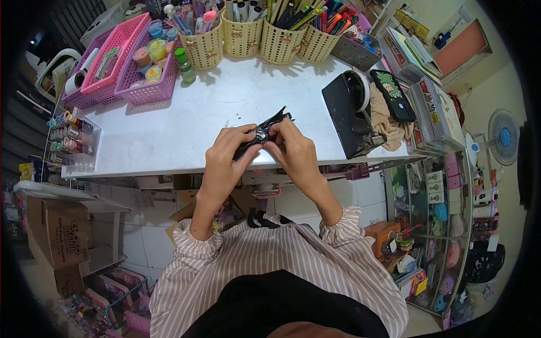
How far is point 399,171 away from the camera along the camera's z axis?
4.217 ft

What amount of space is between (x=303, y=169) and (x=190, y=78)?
28.0 centimetres

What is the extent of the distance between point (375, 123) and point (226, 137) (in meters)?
0.31

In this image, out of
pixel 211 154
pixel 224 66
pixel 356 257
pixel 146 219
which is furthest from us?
pixel 146 219

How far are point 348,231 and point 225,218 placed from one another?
95.3cm

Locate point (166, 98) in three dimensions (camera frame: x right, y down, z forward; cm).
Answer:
(-19.7, -13.1, 28.1)

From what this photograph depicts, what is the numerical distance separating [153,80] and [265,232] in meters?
0.46

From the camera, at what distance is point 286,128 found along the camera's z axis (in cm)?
24.5

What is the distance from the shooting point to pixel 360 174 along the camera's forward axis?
0.82 meters

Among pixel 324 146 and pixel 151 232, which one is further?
pixel 151 232

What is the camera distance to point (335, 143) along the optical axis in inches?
12.55

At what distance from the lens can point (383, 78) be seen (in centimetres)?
33.4

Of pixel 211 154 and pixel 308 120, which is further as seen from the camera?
pixel 308 120

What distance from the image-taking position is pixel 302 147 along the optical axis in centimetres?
24.7

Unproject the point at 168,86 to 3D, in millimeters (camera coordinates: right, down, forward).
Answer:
(-186, -149, 266)

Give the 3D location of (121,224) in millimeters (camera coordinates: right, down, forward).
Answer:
(-1223, 496, 1012)

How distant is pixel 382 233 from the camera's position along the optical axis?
1173mm

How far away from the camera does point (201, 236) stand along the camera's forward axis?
28.2 centimetres

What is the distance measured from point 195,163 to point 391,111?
42.5cm

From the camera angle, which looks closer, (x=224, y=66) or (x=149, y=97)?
(x=149, y=97)

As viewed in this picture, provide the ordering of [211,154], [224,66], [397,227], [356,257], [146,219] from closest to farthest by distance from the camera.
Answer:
[211,154]
[356,257]
[224,66]
[146,219]
[397,227]

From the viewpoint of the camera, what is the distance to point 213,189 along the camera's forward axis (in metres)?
0.24

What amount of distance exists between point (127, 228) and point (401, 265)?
228.5 centimetres
